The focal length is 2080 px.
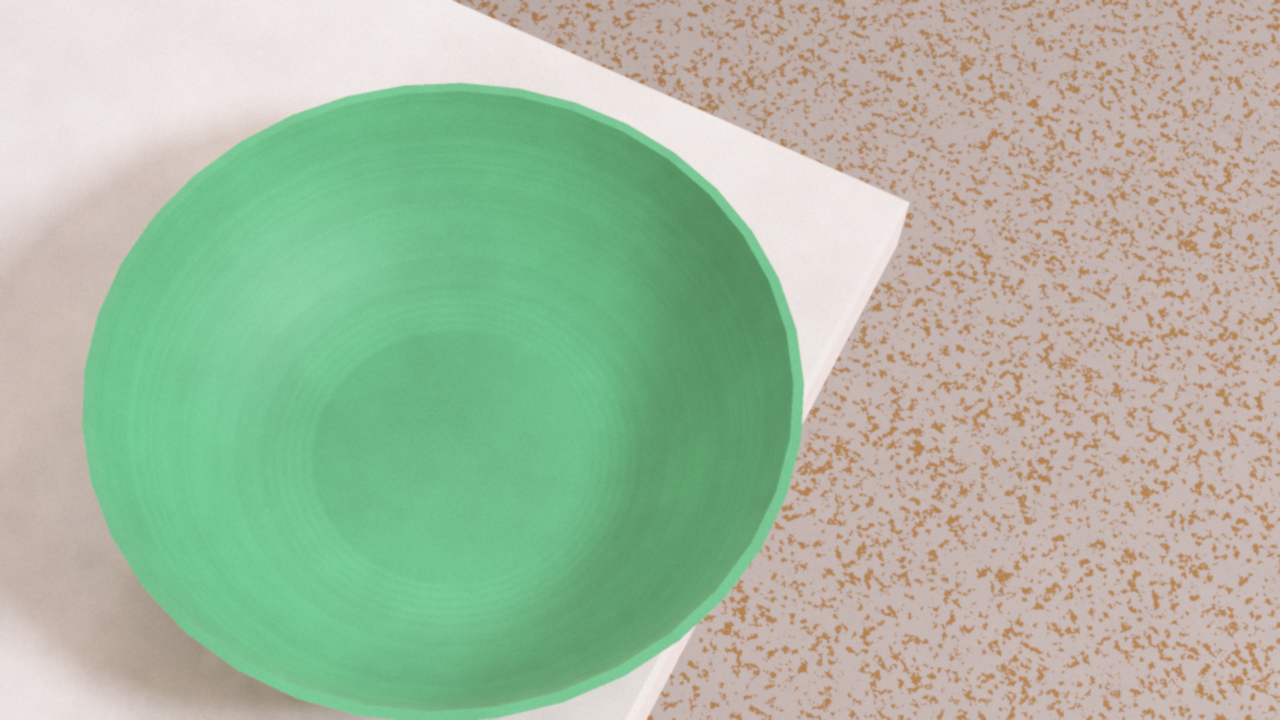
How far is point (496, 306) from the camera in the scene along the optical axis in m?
0.627

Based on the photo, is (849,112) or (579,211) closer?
(579,211)

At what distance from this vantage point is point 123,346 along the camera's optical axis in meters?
0.573

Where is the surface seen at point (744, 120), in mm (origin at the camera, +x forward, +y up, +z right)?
(1720, 198, 86)

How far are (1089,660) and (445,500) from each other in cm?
100.5

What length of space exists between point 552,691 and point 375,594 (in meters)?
0.076

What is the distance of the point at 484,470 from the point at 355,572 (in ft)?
0.157

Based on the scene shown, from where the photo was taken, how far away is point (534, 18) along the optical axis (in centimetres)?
176.0

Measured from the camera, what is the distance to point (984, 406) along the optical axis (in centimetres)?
160.5

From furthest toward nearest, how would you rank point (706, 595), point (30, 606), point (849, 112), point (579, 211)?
point (849, 112), point (579, 211), point (30, 606), point (706, 595)

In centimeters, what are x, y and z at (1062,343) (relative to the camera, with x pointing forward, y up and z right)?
(163.4, 1.3, 33.1)

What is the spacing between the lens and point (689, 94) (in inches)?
68.13

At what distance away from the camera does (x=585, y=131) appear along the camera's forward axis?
1.997 ft

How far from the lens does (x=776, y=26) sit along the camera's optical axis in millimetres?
1767

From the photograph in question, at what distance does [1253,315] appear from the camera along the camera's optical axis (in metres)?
1.653

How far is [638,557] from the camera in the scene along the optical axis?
1.913 feet

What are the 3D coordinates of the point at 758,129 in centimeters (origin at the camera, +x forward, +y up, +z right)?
(171.7, 19.0, 9.8)

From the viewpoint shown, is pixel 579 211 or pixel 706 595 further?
pixel 579 211

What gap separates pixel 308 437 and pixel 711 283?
0.125 meters

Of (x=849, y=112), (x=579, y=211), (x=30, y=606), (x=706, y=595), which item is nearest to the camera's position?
(x=706, y=595)

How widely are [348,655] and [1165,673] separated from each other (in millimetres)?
1064

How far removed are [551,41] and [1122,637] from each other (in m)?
0.675
